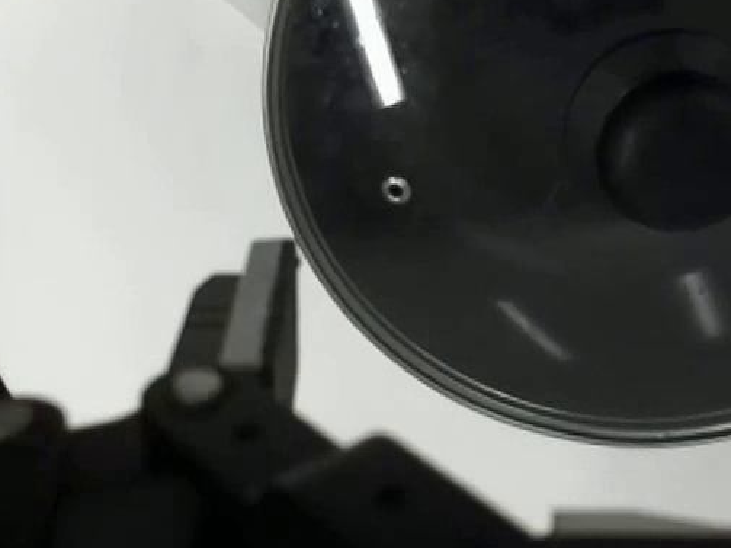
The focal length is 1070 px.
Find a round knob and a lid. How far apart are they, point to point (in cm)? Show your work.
Round knob: at (682, 153), depth ≈ 28.3 cm
Lid: at (676, 34), depth ≈ 30.4 cm
Difference in the image plane ≈ 3.4 cm
Depth difference = 30.4 - 28.3 = 2.1 cm
Total distance = √(difference in the image plane² + depth difference²) = √(3.4² + 2.1²) = 4.0 cm
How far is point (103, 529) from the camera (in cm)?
11.2
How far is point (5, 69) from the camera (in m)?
0.455
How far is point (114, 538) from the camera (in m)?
0.113
